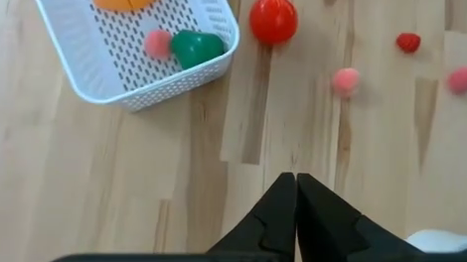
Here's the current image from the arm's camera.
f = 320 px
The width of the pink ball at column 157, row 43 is 26 mm.
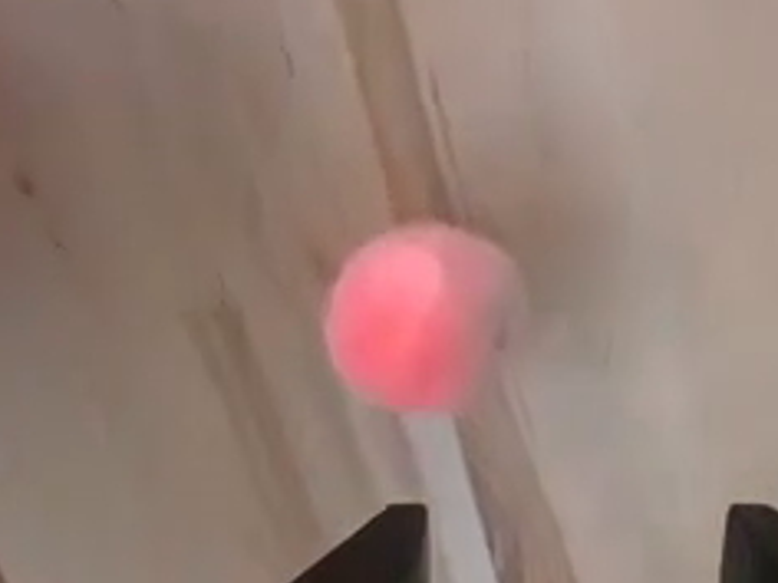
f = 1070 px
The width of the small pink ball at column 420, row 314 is 29 mm.
